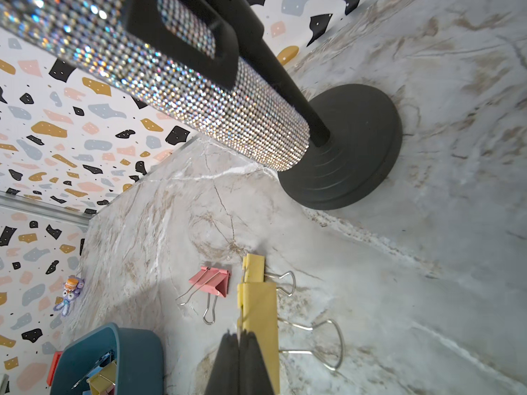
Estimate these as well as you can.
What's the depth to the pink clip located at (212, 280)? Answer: 272 mm.
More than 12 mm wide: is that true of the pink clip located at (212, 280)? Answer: Yep.
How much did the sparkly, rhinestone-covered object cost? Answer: Can't tell from the photo.
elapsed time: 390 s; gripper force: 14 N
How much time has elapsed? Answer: The elapsed time is 390 s.
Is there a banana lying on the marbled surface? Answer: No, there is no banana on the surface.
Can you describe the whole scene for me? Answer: A marble-patterned surface holds pink and yellow binder clips, with a blue container of small items nearby. A sparkly rhinestone-covered object and a stand with a round dark base are at the top. The backdrop is white with a colorful terrazzo-like pattern.
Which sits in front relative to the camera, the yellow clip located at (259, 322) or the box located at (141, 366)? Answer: The yellow clip.
